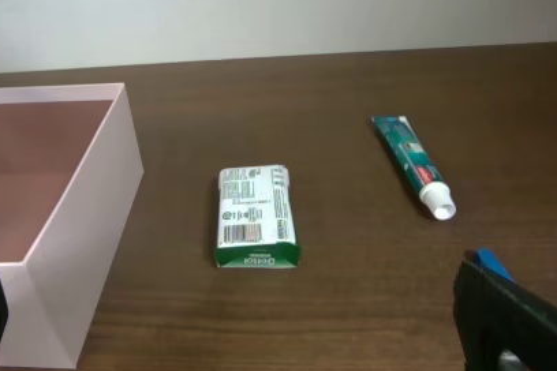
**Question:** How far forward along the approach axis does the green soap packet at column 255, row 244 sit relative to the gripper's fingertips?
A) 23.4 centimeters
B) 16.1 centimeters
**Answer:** B

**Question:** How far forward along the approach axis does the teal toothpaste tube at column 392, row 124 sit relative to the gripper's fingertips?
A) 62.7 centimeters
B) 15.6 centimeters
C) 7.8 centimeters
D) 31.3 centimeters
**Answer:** D

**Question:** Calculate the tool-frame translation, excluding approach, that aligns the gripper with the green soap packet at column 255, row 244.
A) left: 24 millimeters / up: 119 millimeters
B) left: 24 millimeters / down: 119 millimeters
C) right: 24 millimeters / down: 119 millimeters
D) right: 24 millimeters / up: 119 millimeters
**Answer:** C

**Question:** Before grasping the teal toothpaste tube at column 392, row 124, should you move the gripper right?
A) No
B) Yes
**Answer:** B

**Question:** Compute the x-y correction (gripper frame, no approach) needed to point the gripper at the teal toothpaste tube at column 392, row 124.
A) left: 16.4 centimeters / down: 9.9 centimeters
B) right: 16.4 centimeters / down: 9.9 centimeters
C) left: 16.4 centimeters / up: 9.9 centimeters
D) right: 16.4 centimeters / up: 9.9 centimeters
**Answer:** B

